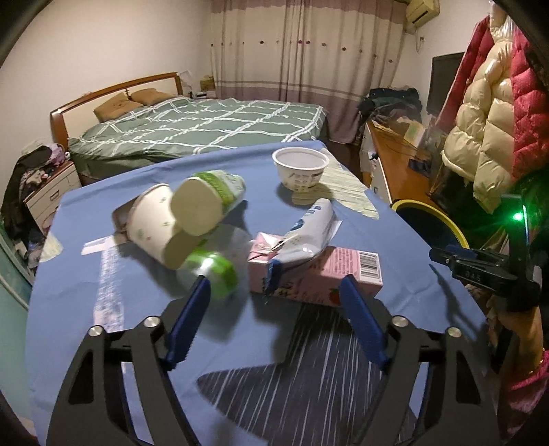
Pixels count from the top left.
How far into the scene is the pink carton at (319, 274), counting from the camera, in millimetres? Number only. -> 166
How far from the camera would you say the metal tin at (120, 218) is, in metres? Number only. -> 0.243
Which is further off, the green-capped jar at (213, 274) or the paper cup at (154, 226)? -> paper cup
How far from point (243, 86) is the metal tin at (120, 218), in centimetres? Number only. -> 321.5
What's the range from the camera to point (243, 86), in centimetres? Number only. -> 266.4
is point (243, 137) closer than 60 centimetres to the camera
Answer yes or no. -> no
